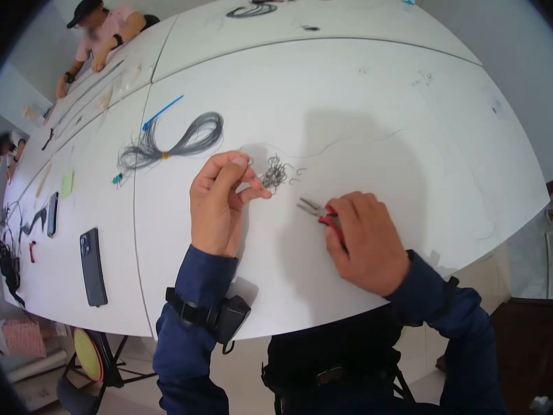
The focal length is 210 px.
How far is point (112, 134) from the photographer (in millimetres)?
398

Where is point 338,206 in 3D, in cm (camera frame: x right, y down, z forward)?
(7.7, -0.2, 25.7)

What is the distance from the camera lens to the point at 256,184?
24.6cm

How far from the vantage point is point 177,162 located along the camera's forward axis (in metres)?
0.339

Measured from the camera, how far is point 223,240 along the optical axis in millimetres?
227

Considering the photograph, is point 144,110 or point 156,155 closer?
point 156,155

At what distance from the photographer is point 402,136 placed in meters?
0.328

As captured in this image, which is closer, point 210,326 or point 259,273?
point 210,326

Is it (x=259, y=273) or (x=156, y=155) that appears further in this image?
(x=156, y=155)

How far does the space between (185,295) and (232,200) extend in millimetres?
132

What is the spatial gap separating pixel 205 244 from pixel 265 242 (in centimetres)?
9.9

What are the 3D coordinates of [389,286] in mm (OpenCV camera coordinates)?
(129, 90, 207)

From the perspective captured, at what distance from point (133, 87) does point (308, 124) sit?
0.509m

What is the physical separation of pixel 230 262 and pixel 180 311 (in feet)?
0.297

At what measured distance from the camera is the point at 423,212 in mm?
286

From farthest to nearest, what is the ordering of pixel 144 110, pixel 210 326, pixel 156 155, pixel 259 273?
pixel 144 110, pixel 156 155, pixel 259 273, pixel 210 326

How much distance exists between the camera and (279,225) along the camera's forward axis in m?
0.295

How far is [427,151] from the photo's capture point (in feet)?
1.024

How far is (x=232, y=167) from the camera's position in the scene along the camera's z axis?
21.2cm

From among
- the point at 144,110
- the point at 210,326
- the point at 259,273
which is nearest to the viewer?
the point at 210,326

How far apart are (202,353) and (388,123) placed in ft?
1.604

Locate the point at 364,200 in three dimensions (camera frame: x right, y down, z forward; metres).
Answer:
(0.108, -0.010, 0.244)

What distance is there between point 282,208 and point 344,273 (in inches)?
4.93
